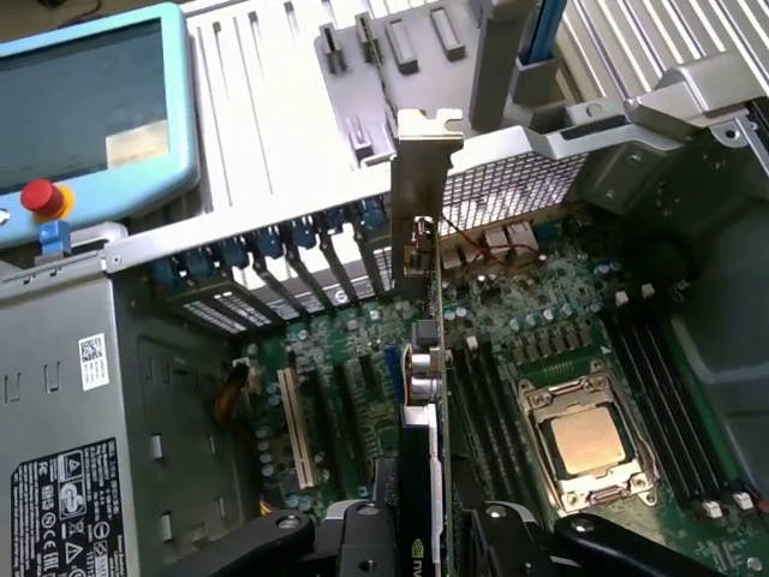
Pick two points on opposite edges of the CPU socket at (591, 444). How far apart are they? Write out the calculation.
True size ≈ 8.3 cm
Edges: (572, 381), (608, 501)
Apparent size = sqrt((608 - 572)^2 + (501 - 381)^2) = 125 px
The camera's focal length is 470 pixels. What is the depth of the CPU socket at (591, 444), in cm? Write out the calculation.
Distance from the camera = focal length * true size / apparent size = 470 * 8.3 / 125 = 31.2 cm
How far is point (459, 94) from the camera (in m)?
0.446
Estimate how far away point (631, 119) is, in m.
0.252
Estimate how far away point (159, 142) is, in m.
0.420
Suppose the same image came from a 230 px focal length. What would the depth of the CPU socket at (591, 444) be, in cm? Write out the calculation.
Distance from the camera = focal length * true size / apparent size = 230 * 8.3 / 125 = 15.3 cm
